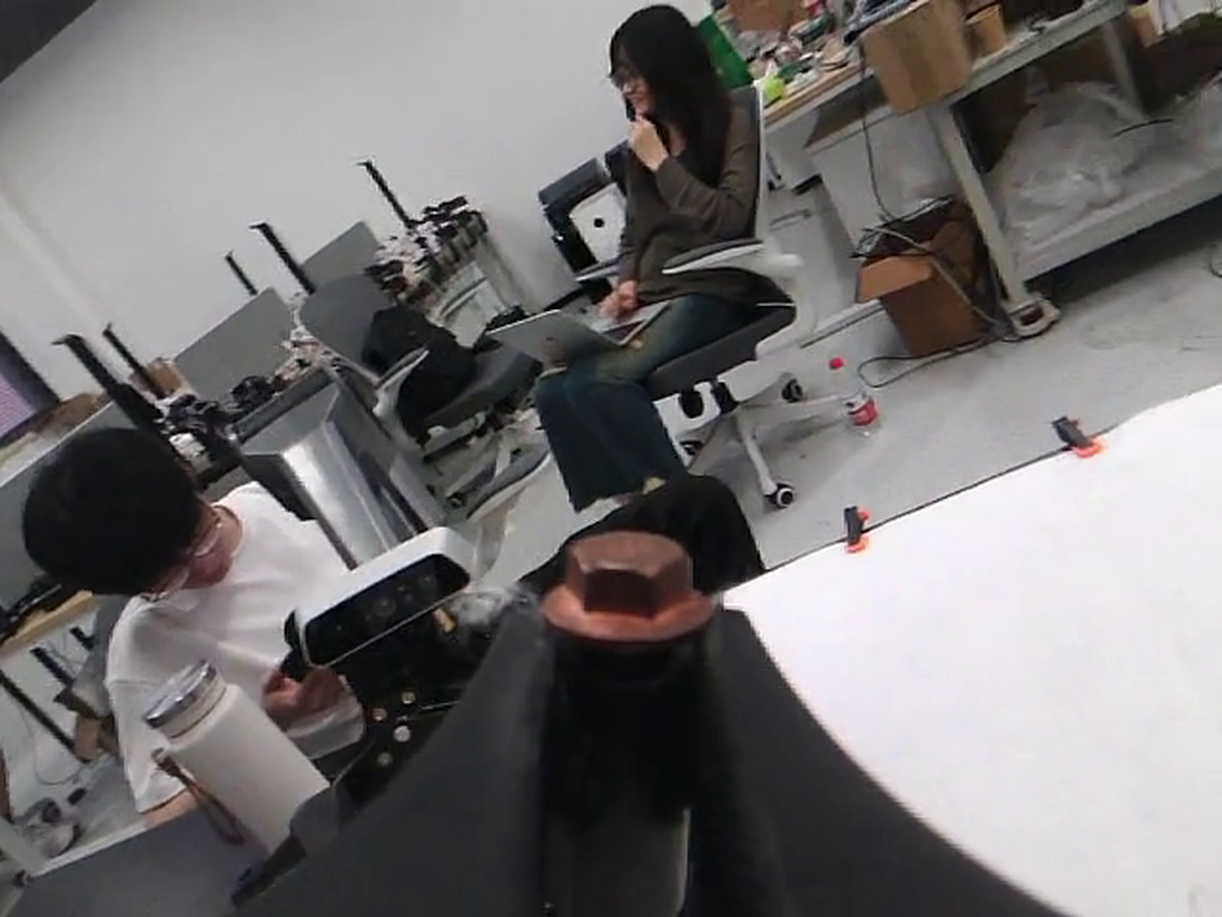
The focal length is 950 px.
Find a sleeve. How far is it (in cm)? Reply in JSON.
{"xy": [722, 209], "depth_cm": 239.4}
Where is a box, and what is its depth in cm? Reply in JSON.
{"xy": [923, 291], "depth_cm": 262.1}
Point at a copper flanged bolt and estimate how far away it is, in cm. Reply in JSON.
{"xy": [625, 591], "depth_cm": 11.1}
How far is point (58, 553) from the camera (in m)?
1.29
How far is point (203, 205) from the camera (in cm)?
442.2
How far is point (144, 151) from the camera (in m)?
4.36
